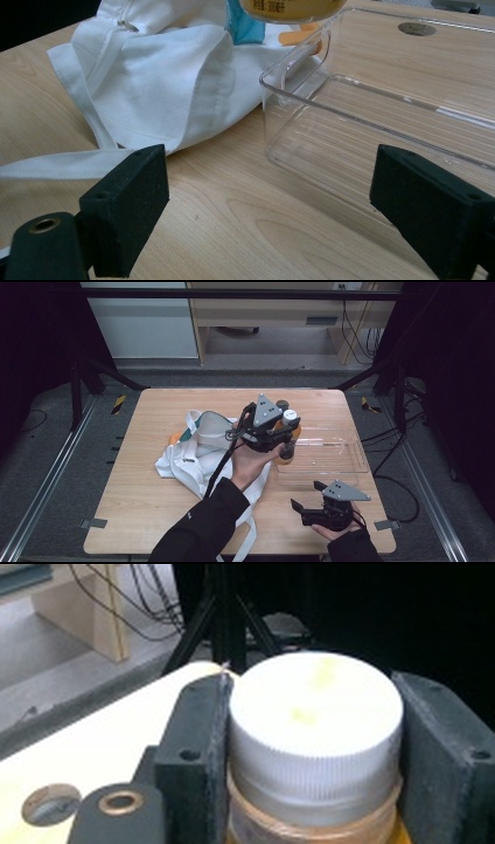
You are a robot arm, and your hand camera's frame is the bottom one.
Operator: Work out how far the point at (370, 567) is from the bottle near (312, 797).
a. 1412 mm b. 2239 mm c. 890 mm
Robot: a
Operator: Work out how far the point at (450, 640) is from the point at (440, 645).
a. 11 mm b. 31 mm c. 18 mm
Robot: b
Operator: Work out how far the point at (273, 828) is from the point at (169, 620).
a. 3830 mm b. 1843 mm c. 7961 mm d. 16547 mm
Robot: b
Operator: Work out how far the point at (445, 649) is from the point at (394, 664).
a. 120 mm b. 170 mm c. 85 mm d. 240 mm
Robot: b
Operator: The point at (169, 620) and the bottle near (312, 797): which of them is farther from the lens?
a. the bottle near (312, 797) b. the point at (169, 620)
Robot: b
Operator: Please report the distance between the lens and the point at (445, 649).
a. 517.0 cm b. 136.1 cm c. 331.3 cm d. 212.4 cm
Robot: b
